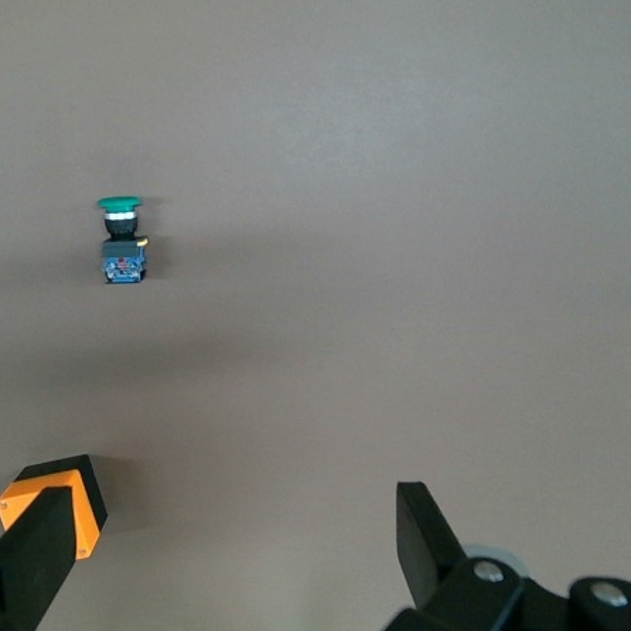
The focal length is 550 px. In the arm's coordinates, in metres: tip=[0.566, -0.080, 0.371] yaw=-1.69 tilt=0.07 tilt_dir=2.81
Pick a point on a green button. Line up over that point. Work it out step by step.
Green button: pixel (119, 244)
Spot straight below the gripper: (263, 282)
Gap right in the image ≈ -0.131 m
Gap up in the image ≈ 0.042 m
Image right, in the arm's axes = (cos(yaw), sin(yaw)) = (cos(-1.69), sin(-1.69)) = (-0.119, -0.993)
Image up, in the arm's axes = (-sin(yaw), cos(yaw)) = (0.993, -0.119)
Move = gap right × image right + gap up × image up = -0.131 × (-0.119, -0.993) + 0.042 × (0.993, -0.119) = (0.057, 0.125) m
Target = tip + move = (0.566, -0.080) + (0.057, 0.125) = (0.623, 0.045) m
Length of the move = √(0.057² + 0.125²) = 0.137 m
Lined up already (within 0.02 m)? 0.137 ≥ 0.02, so no
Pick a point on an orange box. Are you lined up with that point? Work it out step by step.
Orange box: pixel (84, 495)
Spot straight below the gripper: (263, 282)
Gap right in the image ≈ -0.181 m
Gap up in the image ≈ -0.208 m
Image right, in the arm's axes = (cos(yaw), sin(yaw)) = (cos(-1.69), sin(-1.69)) = (-0.119, -0.993)
Image up, in the arm's axes = (-sin(yaw), cos(yaw)) = (0.993, -0.119)
Move = gap right × image right + gap up × image up = -0.181 × (-0.119, -0.993) + (-0.208) × (0.993, -0.119) = (-0.185, 0.204) m
Target = tip + move = (0.566, -0.080) + (-0.185, 0.204) = (0.381, 0.124) m
Length of the move = √((-0.185)² + 0.204²) = 0.275 m
Lined up (within 0.02 m)? 0.275 ≥ 0.02, so no
